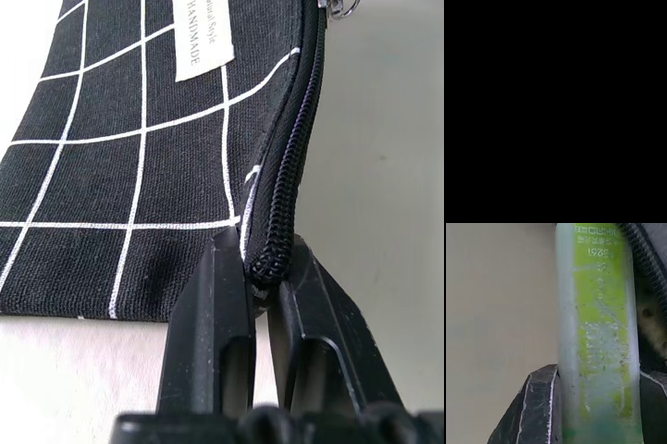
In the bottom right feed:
1. What's the depth to the highlighter at (x=596, y=342)? Tell me briefly.
Maybe 92 mm.
2. Estimate the camera's range to the spot at pixel (x=612, y=386). Tell me briefly.
Estimated at 90 mm.
3. Could you estimate how far the spot at pixel (x=653, y=412) is from the camera? Tell me briefly.
Estimated at 80 mm.
4. The spot at pixel (x=634, y=248) — depth? Tell me briefly.
Estimated at 99 mm.
5. Is the spot at pixel (x=596, y=400) nearer than 50 mm to the camera or not? Reply YES or NO.
NO
6. Compute the depth of the spot at pixel (x=629, y=280) in camera coordinates. Tell me briefly.
98 mm.
7. camera to the spot at pixel (x=576, y=282) distance pls
Tell me briefly.
Looks like 96 mm.
